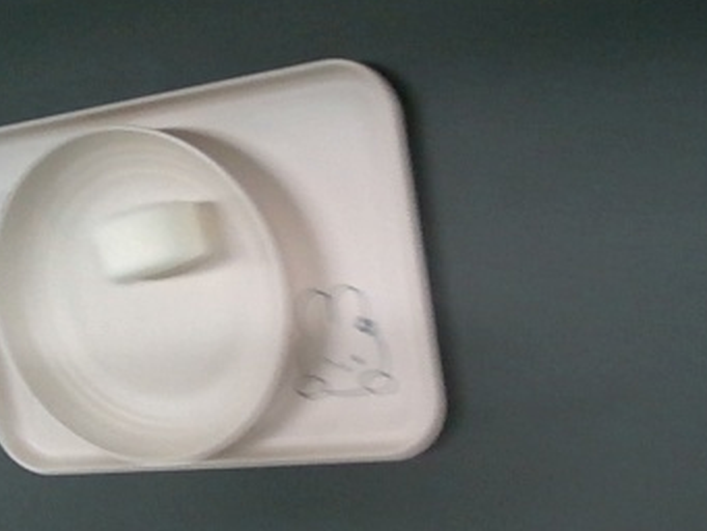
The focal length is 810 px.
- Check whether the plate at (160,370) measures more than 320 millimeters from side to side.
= Nope.
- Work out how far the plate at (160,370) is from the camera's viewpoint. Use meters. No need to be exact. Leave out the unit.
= 0.49
